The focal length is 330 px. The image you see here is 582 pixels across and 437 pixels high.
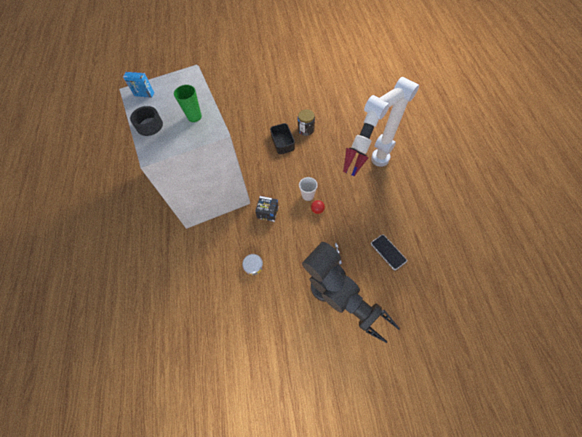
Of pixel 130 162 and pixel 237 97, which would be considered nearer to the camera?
pixel 130 162

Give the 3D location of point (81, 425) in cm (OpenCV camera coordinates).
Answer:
(-73.8, 72.8, 114.5)

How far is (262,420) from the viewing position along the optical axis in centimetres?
113.0

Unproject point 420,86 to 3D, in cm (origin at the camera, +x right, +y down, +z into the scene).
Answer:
(73.4, -74.6, 183.9)

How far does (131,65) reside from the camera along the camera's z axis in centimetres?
202.2

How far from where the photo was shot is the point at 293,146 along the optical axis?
1633 mm

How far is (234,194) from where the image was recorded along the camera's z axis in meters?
1.415

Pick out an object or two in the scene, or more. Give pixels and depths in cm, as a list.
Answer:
- bin [282,138]: 170.0 cm
- can [252,264]: 135.5 cm
- cup [189,103]: 107.4 cm

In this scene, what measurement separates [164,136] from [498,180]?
147.8cm

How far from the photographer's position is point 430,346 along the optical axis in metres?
1.217

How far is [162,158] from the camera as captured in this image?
108.9 cm

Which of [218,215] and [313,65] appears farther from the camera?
[313,65]

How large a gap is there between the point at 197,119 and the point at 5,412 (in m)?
1.261

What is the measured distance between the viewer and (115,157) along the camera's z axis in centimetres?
169.0

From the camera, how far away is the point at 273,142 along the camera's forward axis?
1694mm

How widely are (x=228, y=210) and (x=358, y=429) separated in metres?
0.996

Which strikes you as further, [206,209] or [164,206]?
[164,206]

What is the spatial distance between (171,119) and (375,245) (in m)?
0.954
